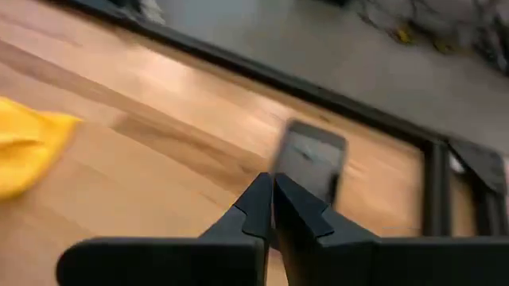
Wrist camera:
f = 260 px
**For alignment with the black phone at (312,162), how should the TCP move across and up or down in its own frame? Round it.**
Right 5 cm / down 6 cm.

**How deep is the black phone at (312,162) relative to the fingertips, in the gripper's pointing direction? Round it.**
Roughly 16 cm.

